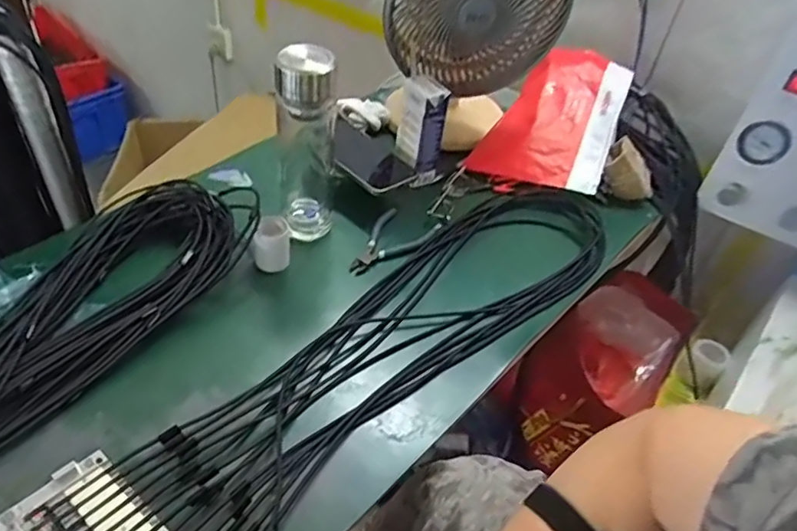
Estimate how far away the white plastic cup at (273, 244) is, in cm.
66.5
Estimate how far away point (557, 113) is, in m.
0.802
